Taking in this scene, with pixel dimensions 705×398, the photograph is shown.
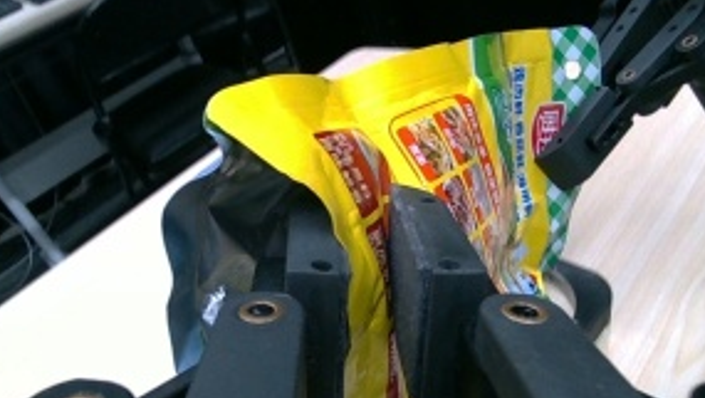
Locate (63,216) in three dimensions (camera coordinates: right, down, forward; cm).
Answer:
(-104.8, 6.2, 189.4)

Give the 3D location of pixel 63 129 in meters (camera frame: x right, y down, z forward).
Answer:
(-0.903, -0.216, 1.647)

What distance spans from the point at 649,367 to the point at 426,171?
0.786 ft

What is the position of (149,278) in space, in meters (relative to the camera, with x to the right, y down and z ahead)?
(-0.191, 0.074, 0.492)

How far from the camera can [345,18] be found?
1.845 meters

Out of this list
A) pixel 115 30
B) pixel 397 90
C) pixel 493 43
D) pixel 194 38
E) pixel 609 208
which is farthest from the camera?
pixel 194 38

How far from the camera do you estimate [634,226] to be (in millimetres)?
388

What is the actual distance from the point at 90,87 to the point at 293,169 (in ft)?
3.871

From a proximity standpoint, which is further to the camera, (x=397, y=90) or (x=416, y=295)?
(x=397, y=90)

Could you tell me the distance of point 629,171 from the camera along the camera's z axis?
43.5 centimetres

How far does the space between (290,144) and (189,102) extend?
4.552 ft

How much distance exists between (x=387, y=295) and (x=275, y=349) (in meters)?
0.051

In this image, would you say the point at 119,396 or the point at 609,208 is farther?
the point at 609,208

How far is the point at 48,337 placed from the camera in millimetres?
463

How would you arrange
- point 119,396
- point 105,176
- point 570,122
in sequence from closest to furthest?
point 119,396
point 570,122
point 105,176

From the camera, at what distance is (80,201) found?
196.0 cm

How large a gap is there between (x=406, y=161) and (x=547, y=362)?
0.079 metres

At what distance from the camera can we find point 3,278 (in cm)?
170.7

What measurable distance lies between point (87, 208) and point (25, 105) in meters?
0.403

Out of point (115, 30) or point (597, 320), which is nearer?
point (597, 320)

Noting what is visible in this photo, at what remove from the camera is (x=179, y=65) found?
1.715 metres

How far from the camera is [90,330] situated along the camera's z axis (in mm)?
456

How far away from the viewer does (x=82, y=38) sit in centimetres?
105.0
